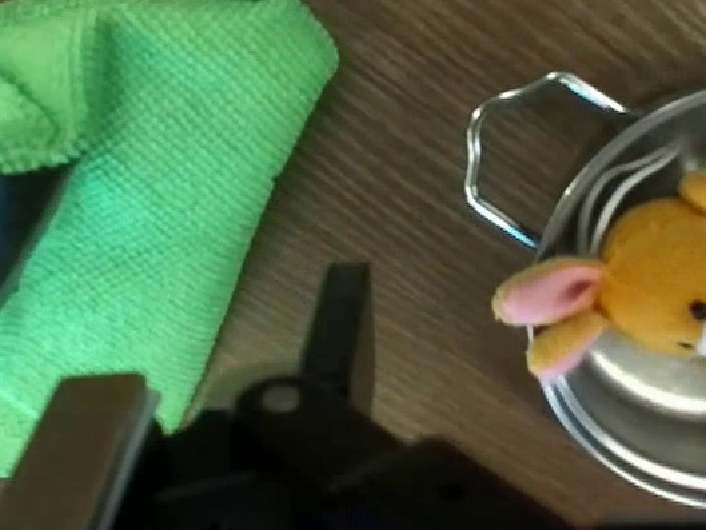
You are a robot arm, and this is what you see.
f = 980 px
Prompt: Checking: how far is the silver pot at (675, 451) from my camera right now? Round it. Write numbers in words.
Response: twenty-four centimetres

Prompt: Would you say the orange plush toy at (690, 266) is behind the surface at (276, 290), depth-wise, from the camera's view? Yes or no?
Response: no

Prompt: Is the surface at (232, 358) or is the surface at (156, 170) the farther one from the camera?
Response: the surface at (232, 358)

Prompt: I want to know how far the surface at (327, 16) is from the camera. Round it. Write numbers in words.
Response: twenty-three centimetres

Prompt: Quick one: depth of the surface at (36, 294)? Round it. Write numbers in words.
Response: twenty-two centimetres

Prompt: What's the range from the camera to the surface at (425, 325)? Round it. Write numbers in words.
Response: twenty-five centimetres

